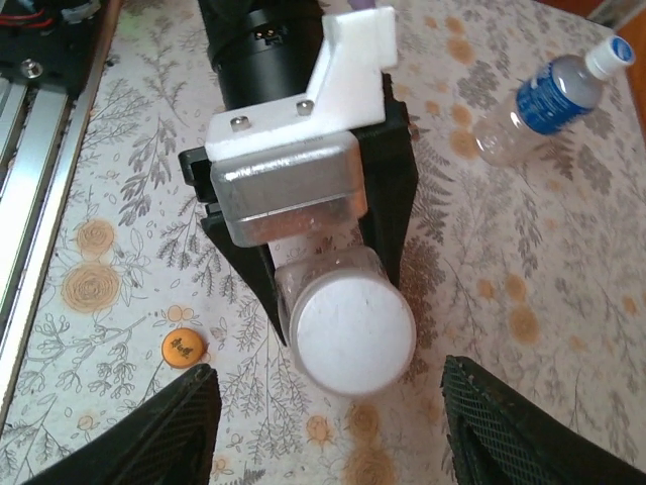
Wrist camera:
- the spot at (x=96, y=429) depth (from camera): 10.7 inches
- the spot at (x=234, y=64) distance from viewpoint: 6.7 inches
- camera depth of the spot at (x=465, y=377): 3.1 inches
